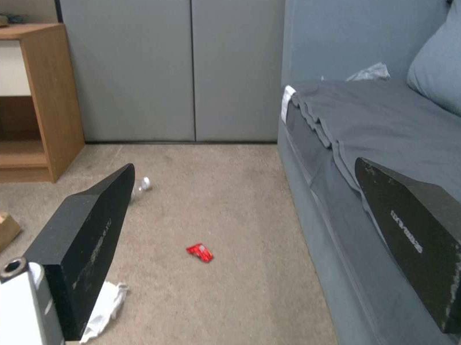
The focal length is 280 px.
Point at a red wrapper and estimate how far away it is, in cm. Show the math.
Location: (197, 250)
Edge pixels: (191, 246), (212, 258)
Apparent size = sqrt((212 - 191)**2 + (258 - 246)**2) = 24 px
Actual size ~ 7.1 cm
Distance from the camera = focal length * actual size / apparent size = 280 * 7.1 / 24 = 82.8 cm
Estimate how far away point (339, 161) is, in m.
0.537
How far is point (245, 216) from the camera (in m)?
0.940
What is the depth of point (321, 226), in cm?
65.4
